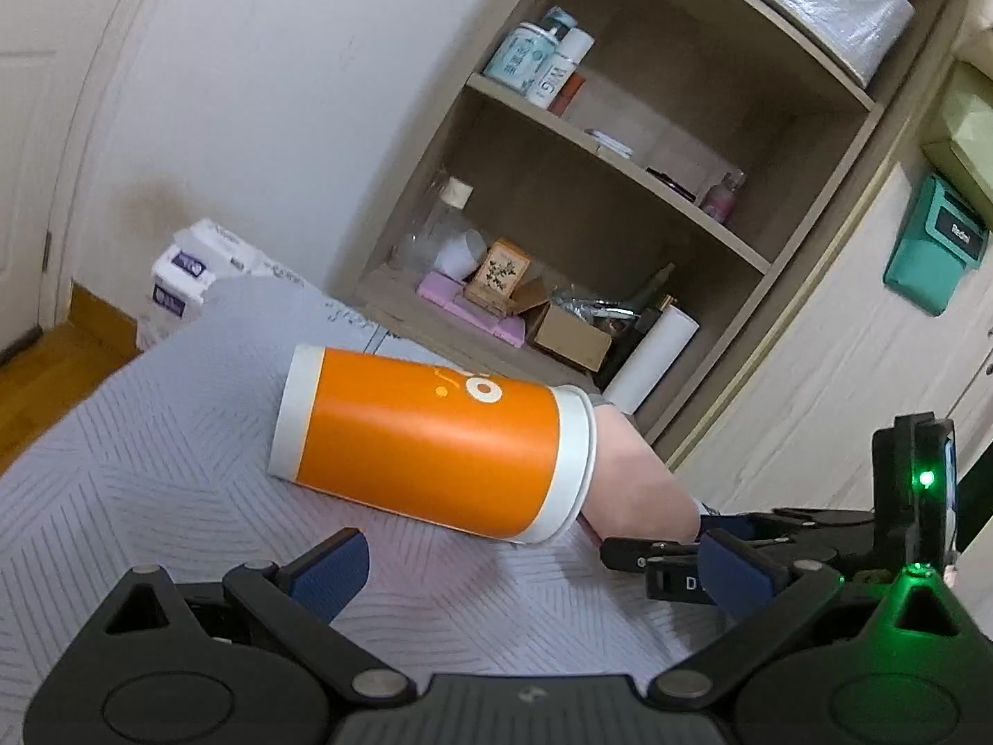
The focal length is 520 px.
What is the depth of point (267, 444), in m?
0.222
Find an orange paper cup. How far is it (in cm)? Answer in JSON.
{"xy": [425, 439], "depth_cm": 20.4}
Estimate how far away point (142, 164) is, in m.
0.829
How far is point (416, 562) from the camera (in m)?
0.221
